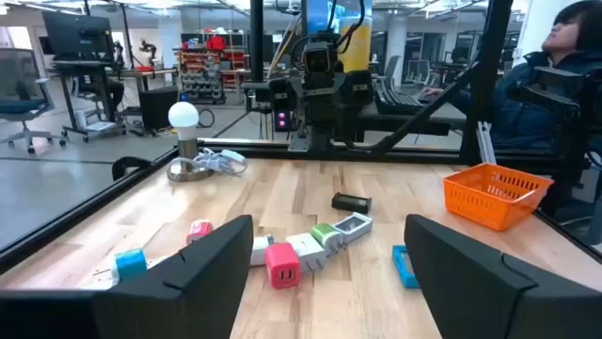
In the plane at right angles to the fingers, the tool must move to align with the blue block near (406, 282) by 103 mm right and 174 mm down.
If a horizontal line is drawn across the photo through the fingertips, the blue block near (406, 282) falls below it.
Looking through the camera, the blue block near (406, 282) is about 335 mm away.
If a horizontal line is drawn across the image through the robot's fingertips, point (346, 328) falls below it.
